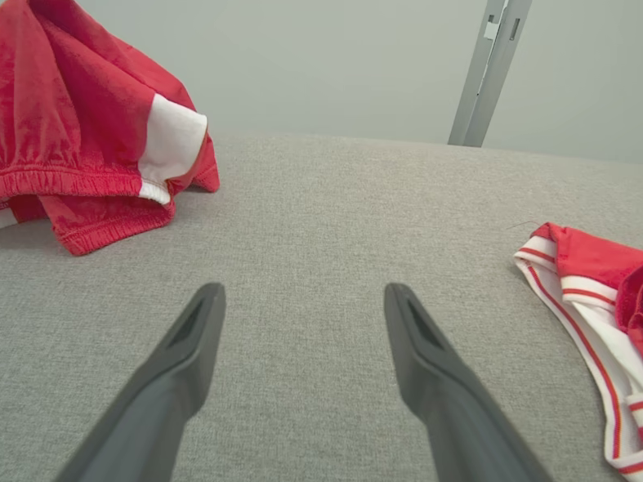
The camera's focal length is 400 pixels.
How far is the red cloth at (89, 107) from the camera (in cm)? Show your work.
Real size ≈ 14.1 cm
Opposite edges: (67, 247), (103, 28)
Size in pixels = √((103 - 67)² + (247 - 28)²) = 222 px
Depth = focal length × real size / size in pixels = 400 × 14.1 / 222 = 25.4 cm
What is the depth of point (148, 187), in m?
0.282
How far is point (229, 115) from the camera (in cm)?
78.3
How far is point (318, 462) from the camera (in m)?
0.189
